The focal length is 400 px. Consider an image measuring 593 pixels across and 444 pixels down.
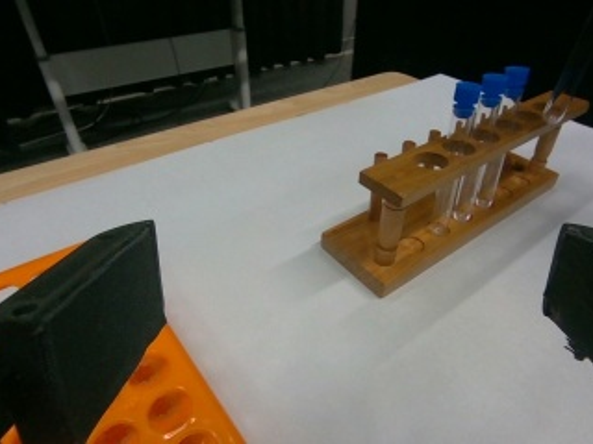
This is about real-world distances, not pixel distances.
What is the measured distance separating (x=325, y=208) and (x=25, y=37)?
6.565 ft

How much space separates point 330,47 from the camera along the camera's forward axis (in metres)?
2.615

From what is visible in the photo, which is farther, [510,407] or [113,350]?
[510,407]

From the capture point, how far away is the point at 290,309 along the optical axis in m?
0.269

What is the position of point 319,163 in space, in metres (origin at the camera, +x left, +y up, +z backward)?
(-0.024, 0.060, -0.415)

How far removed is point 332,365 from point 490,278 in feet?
0.455

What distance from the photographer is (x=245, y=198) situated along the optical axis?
14.45 inches

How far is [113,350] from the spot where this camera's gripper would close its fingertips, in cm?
6.4

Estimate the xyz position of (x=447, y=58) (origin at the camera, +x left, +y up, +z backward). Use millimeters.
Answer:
(-455, 494, -1188)

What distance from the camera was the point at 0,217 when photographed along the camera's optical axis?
0.348 m

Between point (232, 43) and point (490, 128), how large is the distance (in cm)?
170.4

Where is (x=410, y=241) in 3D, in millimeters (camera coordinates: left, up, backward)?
(-86, -15, -299)

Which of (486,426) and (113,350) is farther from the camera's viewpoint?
(486,426)

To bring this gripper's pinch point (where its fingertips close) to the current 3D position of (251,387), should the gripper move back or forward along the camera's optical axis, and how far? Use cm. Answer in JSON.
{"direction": "forward", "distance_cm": 11.3}

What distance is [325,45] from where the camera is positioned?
2582 millimetres

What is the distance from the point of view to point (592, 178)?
0.393 metres

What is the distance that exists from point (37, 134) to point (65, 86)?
0.433 m

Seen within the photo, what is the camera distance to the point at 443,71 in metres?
1.212

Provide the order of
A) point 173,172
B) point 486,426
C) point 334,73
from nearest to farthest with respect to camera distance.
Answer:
point 486,426 < point 173,172 < point 334,73

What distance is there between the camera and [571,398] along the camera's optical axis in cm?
21.6

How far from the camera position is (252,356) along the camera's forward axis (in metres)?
0.242

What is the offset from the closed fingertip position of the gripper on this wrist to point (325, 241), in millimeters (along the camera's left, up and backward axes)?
(-7, -7, -195)

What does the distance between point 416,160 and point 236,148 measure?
23.4 centimetres

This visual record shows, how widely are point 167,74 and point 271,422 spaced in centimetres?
176.8

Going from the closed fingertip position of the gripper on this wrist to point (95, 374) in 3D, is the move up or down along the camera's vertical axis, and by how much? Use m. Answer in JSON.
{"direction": "down", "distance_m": 0.018}

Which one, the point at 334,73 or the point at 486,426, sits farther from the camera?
the point at 334,73

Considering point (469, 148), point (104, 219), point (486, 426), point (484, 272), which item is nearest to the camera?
point (486, 426)
